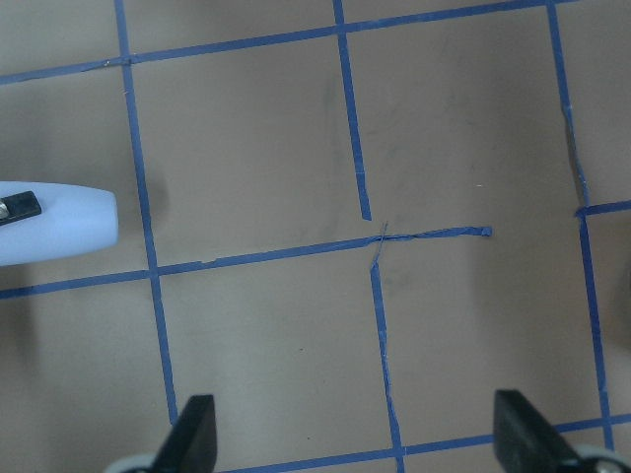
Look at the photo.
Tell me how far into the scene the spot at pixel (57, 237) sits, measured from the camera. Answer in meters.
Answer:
Close to 0.44 m.
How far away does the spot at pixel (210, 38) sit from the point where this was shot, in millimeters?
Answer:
I'd estimate 514 mm.
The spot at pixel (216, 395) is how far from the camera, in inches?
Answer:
Depth: 20 in.
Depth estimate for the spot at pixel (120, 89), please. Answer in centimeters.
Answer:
It's roughly 51 cm from the lens.
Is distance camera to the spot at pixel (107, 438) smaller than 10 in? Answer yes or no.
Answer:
no
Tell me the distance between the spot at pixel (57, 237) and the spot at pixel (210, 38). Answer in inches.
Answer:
They're about 11 in apart.
